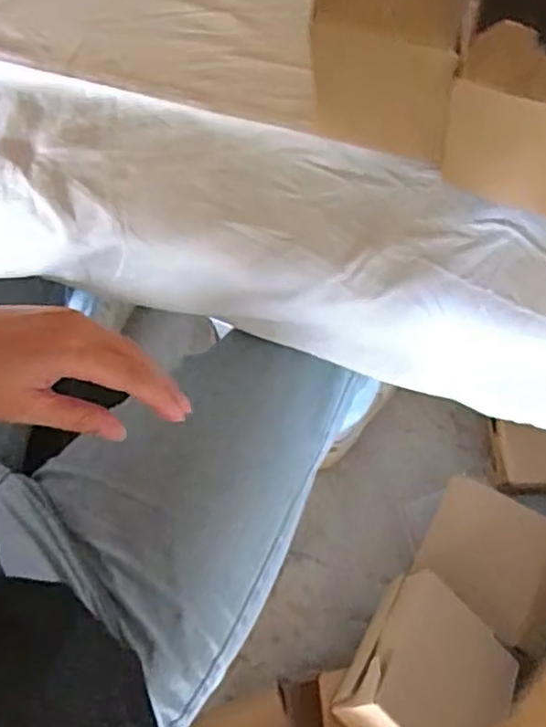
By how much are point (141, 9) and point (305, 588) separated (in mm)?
814

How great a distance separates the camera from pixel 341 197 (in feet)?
1.49

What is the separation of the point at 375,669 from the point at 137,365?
1.816 ft

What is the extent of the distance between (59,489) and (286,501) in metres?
0.17

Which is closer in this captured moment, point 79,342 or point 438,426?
point 79,342

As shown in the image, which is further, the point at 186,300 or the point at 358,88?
the point at 186,300

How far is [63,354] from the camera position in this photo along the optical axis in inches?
14.36

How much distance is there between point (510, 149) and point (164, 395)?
0.26m

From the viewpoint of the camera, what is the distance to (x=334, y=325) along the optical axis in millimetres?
482

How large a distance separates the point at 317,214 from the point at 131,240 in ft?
0.45

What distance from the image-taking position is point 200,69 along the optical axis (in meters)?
0.49

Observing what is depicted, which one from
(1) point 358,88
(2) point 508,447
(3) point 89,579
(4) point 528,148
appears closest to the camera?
(4) point 528,148

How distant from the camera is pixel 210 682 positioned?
50.4 cm

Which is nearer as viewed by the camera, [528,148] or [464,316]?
[528,148]

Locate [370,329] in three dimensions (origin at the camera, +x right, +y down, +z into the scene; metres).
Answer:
(0.076, -0.027, 0.477)

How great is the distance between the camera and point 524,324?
1.395 ft

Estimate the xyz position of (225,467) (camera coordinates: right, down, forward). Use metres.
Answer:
(-0.034, 0.077, 0.504)

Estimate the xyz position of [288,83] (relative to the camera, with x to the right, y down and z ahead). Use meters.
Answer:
(0.012, -0.223, 0.476)

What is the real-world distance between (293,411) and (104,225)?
0.21 meters

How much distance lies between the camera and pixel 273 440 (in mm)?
518

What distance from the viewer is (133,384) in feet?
1.25

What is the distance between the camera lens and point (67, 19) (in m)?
0.51

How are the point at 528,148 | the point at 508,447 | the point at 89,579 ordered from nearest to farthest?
the point at 528,148 → the point at 89,579 → the point at 508,447
